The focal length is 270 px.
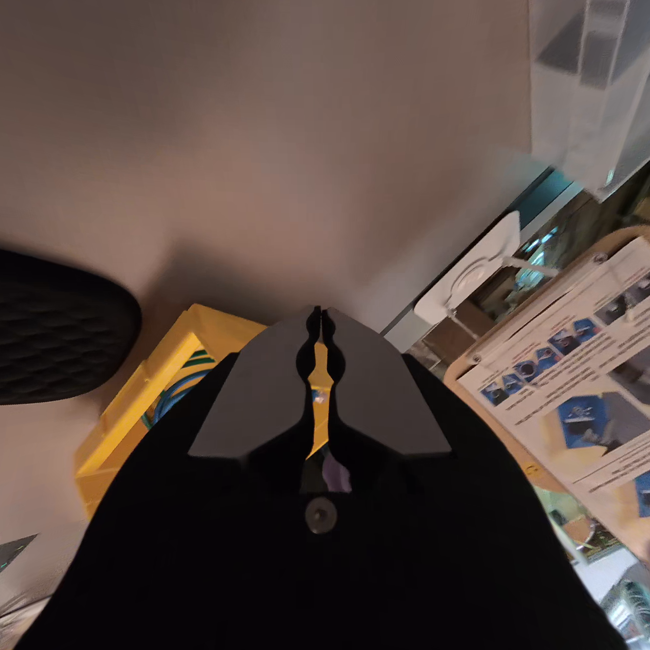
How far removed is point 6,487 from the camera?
0.292 meters

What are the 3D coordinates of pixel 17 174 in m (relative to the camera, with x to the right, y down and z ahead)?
(-0.159, -0.078, 0.141)

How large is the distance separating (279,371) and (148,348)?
0.232 m

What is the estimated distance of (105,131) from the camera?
0.481ft

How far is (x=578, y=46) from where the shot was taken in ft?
0.689

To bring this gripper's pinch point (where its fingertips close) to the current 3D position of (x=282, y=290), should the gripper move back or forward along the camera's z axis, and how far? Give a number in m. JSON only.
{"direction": "forward", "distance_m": 0.154}

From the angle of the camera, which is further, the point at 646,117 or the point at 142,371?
the point at 646,117

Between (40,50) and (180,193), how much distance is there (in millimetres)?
77

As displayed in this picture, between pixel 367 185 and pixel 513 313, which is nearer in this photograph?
pixel 367 185

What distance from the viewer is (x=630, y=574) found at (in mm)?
2474

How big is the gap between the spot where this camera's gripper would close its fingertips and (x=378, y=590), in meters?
0.114

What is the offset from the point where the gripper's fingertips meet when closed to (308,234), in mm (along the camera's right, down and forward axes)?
(-14, -81, 119)

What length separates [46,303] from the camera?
17.3 centimetres

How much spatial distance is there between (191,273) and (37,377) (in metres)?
0.135

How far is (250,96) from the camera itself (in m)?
0.168

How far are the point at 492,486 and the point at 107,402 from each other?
1.141ft

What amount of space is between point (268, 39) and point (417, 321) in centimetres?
48.6

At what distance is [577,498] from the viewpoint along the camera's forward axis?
0.384 m

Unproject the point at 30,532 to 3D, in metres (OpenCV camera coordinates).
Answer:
(-0.406, 0.286, 0.376)

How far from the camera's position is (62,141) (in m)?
0.141

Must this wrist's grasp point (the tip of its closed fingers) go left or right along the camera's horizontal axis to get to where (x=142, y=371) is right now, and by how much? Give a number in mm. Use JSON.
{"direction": "left", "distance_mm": 152}

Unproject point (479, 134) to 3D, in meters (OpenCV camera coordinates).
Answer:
(0.162, -0.200, 0.286)

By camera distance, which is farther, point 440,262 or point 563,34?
point 440,262

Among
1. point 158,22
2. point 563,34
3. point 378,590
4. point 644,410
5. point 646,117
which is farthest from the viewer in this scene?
point 644,410

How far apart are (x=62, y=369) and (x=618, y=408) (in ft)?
2.016

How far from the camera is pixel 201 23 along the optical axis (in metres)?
0.138

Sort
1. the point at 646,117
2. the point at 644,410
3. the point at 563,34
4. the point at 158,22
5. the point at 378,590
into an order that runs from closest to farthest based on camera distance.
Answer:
the point at 378,590, the point at 158,22, the point at 563,34, the point at 646,117, the point at 644,410
